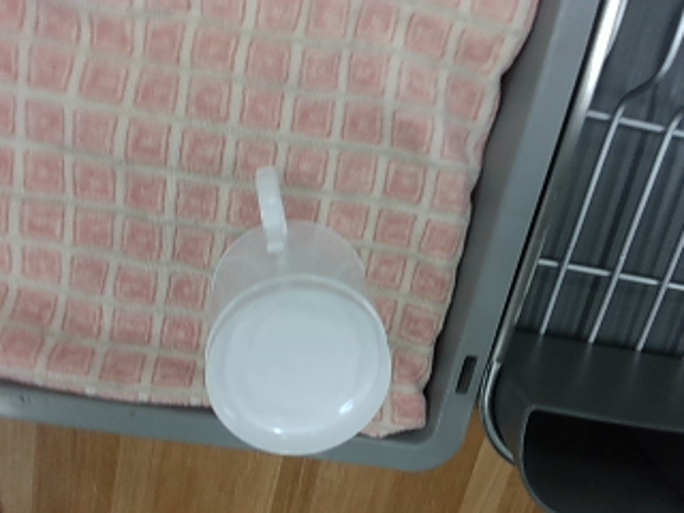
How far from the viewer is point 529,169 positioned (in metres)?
0.27

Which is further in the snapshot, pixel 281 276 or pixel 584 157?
pixel 584 157

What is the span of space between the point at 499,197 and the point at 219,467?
0.28 metres

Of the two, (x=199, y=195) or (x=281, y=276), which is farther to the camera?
(x=199, y=195)

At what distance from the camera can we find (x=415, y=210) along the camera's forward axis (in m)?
0.29

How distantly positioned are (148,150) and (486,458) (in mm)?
319

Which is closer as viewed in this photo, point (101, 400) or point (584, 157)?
point (101, 400)

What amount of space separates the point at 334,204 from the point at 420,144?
46mm

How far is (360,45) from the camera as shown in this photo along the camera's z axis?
27.6 cm

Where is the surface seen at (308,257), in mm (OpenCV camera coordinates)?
(-17, 1, 250)

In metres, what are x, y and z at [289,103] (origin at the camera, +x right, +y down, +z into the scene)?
(-0.027, -0.065, 0.280)

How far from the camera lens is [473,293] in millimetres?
288

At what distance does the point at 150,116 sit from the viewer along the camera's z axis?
27.4 centimetres

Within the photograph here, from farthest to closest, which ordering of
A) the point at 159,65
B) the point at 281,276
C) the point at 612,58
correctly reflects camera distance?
the point at 612,58, the point at 159,65, the point at 281,276

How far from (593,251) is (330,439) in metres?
0.21

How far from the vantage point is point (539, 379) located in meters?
0.30

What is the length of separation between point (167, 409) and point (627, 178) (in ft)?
0.88

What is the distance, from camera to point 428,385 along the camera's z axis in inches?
12.57

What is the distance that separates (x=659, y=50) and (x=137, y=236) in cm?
28.0

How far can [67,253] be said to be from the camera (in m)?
0.29

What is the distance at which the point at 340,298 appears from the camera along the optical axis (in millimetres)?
227

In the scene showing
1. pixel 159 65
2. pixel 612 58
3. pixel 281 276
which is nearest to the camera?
pixel 281 276

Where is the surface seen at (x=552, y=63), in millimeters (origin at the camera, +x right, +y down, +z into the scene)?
(77, -75, 255)
